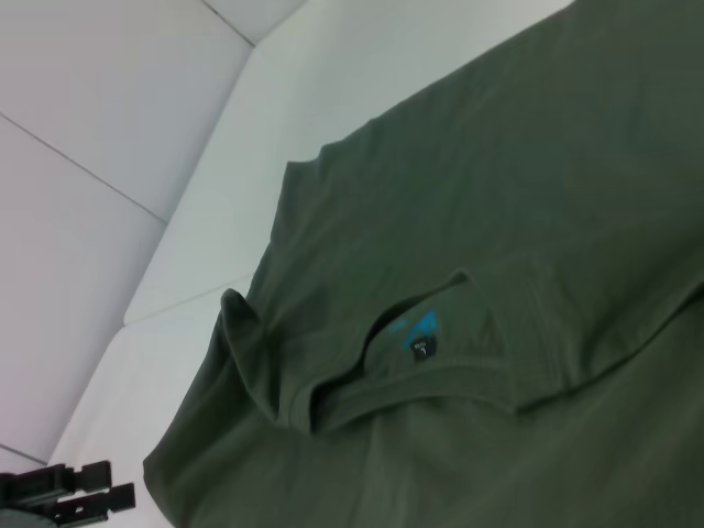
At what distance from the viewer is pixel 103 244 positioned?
0.979 meters

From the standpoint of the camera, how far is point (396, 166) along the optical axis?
53.1 cm

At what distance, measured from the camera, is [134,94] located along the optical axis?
106.1 cm

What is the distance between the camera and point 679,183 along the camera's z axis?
33.2 cm

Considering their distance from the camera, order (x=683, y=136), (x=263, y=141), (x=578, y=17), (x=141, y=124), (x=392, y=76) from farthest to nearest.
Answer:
(x=141, y=124)
(x=263, y=141)
(x=392, y=76)
(x=578, y=17)
(x=683, y=136)

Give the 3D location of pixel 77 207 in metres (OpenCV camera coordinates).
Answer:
(-0.404, -0.085, 0.965)

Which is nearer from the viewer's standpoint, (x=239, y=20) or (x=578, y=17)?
(x=578, y=17)

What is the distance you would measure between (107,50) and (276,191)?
0.482 meters

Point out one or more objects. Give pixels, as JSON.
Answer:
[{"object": "collar", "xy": [418, 362]}]

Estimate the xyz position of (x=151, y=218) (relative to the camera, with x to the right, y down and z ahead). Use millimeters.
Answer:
(-322, -75, 1039)

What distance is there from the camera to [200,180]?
3.376ft

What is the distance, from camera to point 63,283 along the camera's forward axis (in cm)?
92.9

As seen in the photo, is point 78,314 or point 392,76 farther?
point 78,314

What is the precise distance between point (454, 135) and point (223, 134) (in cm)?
65.7

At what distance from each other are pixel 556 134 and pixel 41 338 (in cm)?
74.6

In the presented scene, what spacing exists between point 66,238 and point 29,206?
2.49 inches

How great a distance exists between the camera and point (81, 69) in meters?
1.008

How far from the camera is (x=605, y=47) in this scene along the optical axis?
0.425m
